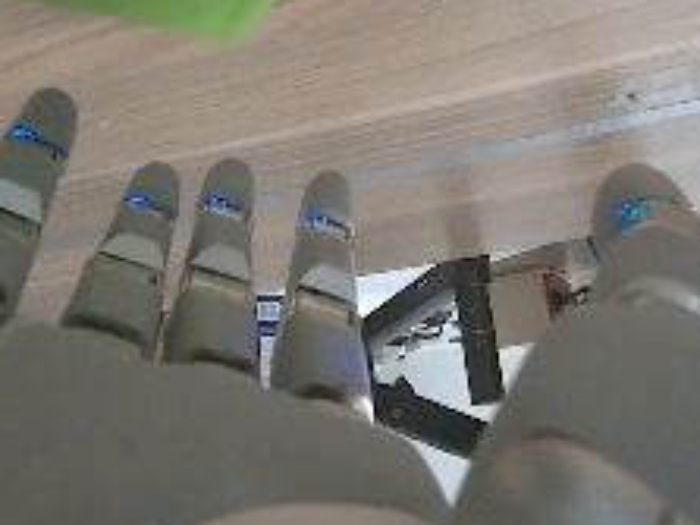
> Which is farther away in this picture, point [450, 297] or point [538, 108]?
My answer is point [450, 297].
> What's the distance from my viewpoint to point [588, 67]? (Unit: centimeters)
That's 31.8 cm.
> What depth would a depth sensor at the camera report for point [230, 58]? (Unit: centimeters)
I'd estimate 27.9 cm.
